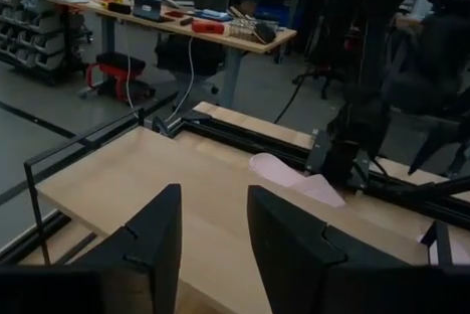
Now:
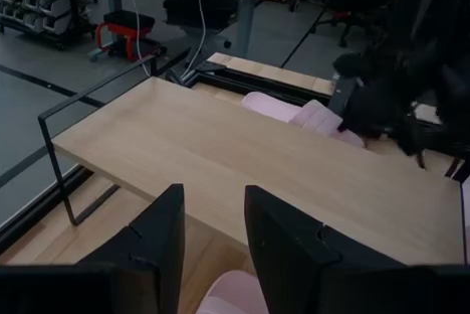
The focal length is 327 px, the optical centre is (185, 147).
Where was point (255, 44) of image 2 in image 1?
[241, 92]
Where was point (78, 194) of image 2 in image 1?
[56, 240]
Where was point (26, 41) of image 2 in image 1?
[17, 75]
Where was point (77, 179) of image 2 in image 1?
[56, 224]
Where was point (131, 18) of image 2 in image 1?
[122, 60]
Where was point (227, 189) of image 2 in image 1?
[206, 245]
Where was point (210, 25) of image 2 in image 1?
[198, 72]
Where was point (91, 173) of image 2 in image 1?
[70, 219]
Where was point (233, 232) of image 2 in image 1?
[210, 291]
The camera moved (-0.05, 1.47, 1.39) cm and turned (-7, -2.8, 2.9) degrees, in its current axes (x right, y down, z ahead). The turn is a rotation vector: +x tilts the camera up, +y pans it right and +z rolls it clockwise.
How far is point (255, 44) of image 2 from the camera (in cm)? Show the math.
Match in image 1: (241, 92)
Lens distortion: small
Without the rotation = (241, 92) rotated by (7, 2.8, -2.9) degrees = (256, 46)
Parallax in y = 46 − 44 = 2 px, too small to triangulate
Estimated depth ≈ 331.8 cm
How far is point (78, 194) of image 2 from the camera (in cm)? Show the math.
Match in image 1: (56, 240)
Lens distortion: small
Without the rotation = (56, 240) rotated by (7, 2.8, -2.9) degrees = (81, 203)
Parallax in y = 203 − 194 = 9 px, too small to triangulate
Estimated depth ≈ 51.0 cm
